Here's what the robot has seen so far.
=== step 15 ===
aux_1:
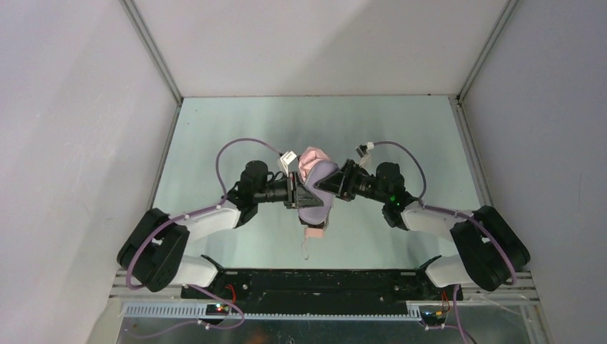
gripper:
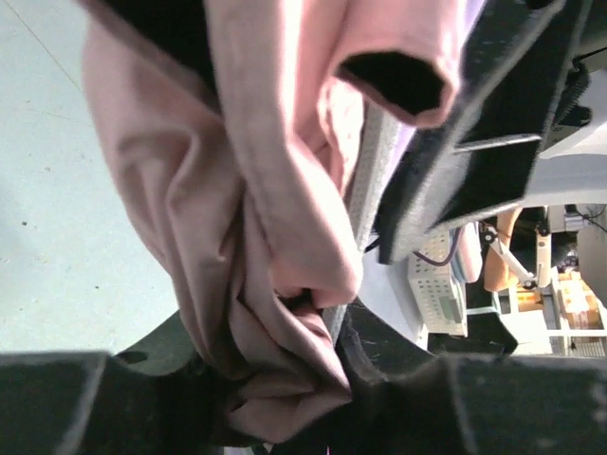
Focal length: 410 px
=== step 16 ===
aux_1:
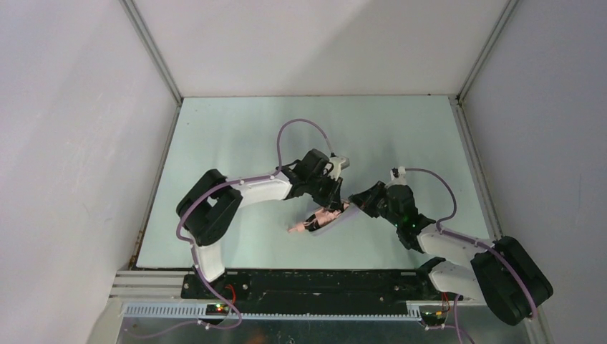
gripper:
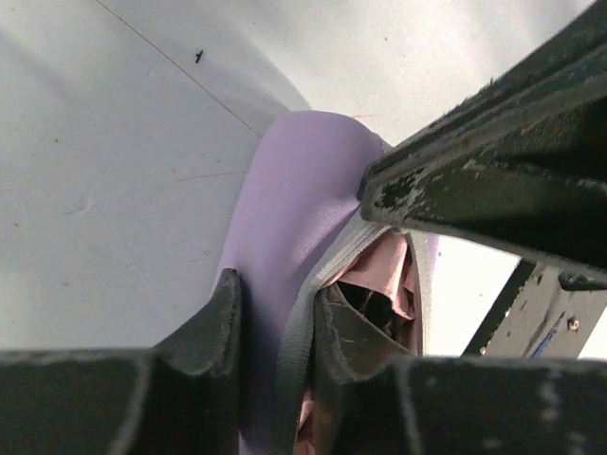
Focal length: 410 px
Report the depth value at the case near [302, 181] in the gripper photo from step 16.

Roughly 5.4 inches

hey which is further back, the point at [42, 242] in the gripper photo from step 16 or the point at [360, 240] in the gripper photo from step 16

The point at [42, 242] in the gripper photo from step 16

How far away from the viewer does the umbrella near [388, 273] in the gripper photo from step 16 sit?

Roughly 5.2 inches

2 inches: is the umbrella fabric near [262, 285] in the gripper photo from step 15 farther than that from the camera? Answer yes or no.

Yes

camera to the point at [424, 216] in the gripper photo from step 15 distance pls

Roughly 4.8 inches

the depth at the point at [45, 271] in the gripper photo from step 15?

Roughly 8.5 inches

